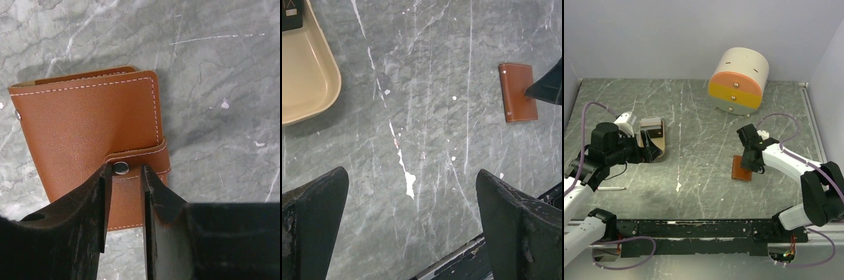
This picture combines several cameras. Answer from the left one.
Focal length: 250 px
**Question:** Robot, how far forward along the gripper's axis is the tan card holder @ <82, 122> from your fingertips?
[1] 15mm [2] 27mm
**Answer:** [1]

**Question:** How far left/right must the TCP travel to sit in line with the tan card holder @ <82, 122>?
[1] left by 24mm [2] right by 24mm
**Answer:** [1]

